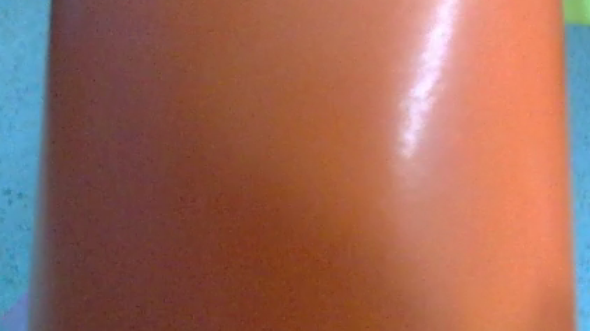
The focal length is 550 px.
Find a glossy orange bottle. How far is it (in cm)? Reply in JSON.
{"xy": [304, 285], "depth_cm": 4.4}
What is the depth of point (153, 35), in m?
0.05
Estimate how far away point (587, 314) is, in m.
0.31
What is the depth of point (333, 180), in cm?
4.5
